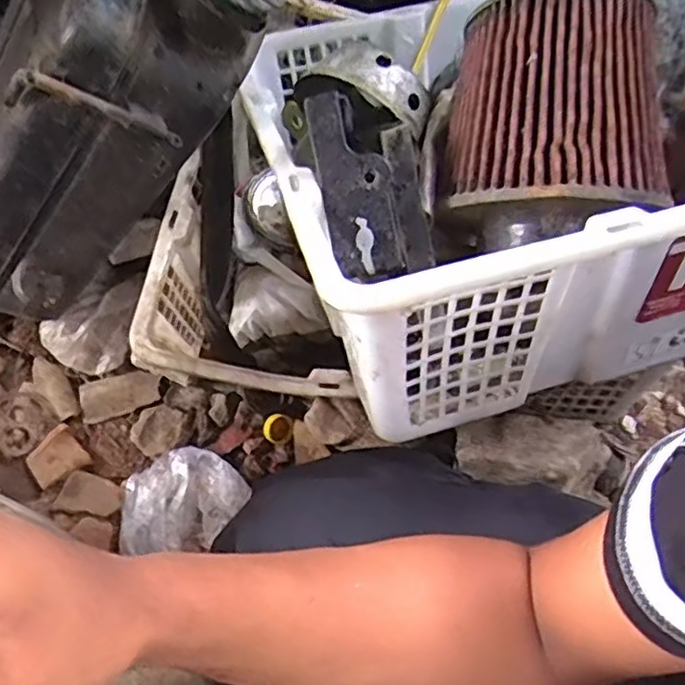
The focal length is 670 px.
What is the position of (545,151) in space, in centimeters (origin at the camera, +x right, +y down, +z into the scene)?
(11.3, -10.7, 38.0)

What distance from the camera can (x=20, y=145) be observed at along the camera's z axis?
438 mm

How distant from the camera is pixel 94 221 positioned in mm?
521

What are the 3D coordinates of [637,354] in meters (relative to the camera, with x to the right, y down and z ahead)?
(0.204, 0.008, 0.468)

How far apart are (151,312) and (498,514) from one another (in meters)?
0.297

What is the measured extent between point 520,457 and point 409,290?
0.343 metres

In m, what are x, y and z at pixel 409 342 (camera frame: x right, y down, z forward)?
(0.038, 0.000, 0.382)

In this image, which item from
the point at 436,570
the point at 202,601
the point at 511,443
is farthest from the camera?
the point at 511,443

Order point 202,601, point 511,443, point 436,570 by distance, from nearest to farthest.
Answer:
point 202,601 → point 436,570 → point 511,443

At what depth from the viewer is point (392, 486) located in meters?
0.473

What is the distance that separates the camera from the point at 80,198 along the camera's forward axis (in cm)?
49.3

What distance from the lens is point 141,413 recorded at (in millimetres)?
689

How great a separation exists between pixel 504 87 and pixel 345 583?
0.941 feet

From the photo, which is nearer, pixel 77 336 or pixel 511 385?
pixel 511 385

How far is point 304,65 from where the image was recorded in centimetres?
57.1

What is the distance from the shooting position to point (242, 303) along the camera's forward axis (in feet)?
2.138

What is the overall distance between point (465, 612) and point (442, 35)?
1.513 ft

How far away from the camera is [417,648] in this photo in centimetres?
33.1

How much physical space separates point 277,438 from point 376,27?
39.7 centimetres

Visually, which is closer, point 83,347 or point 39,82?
point 39,82

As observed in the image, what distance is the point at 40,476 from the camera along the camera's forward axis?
64.7 centimetres

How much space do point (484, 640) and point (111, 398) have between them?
478 millimetres

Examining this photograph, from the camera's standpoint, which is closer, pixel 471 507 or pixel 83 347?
pixel 471 507
